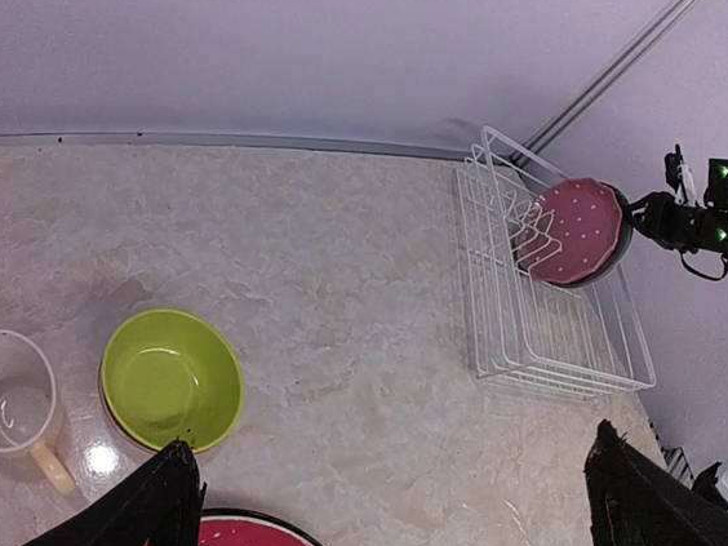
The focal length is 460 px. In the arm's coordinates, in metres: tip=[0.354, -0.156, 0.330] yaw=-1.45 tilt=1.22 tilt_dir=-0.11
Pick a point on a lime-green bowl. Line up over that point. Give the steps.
Lime-green bowl: at (171, 372)
Where the gripper would land: (190, 519)
Gap right in the image ≈ -0.039 m
Gap up in the image ≈ 0.116 m
Image right, in the arm's axes = (cos(yaw), sin(yaw)) = (cos(-1.45), sin(-1.45)) = (0.121, -0.993)
Image up, in the arm's axes = (-sin(yaw), cos(yaw)) = (0.993, 0.121)
Move = gap right · image right + gap up · image up = -0.039 · (0.121, -0.993) + 0.116 · (0.993, 0.121) = (0.110, 0.053) m
New position = tip + move = (0.354, -0.156) + (0.110, 0.053) = (0.464, -0.103) m
Length of the move = √(0.110² + 0.053²) = 0.122 m
Lined up before the move (within 0.02 m)? 0.122 ≥ 0.02, so no
